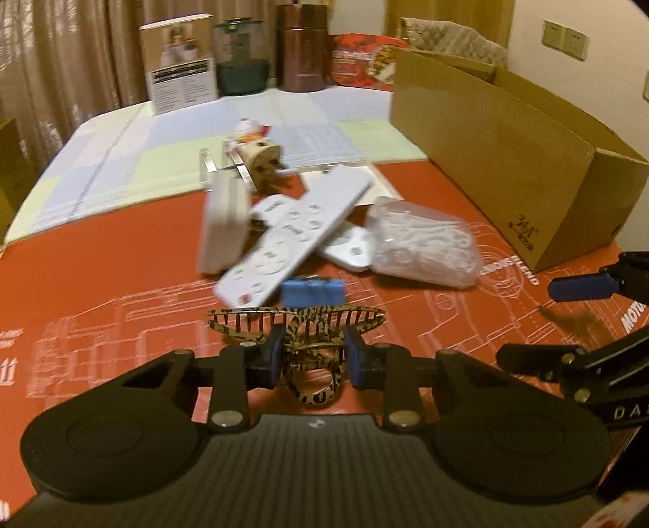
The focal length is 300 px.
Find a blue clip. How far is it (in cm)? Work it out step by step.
Position in the image: (311, 291)
Edges: (280, 293), (345, 290)
Span in pixels = √((345 - 280)² + (293 - 290)²) = 65 px
Real span ≈ 4.1 cm
Depth = focal length × real span / span in pixels = 300 × 4.1 / 65 = 18.9 cm
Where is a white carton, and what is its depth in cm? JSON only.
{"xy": [180, 63], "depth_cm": 43.2}
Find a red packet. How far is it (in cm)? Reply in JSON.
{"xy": [361, 61], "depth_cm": 55.5}
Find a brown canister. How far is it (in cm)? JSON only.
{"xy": [301, 47], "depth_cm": 48.6}
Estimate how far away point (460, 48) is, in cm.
61.8
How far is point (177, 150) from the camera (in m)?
0.367
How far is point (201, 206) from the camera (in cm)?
28.2
